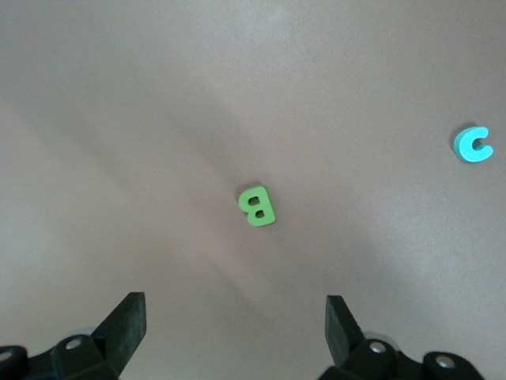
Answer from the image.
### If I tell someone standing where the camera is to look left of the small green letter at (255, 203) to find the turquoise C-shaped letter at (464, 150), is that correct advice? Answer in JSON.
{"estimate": "no"}

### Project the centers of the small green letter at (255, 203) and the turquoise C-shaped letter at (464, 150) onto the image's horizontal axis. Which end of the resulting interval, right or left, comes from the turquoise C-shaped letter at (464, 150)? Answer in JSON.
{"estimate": "right"}

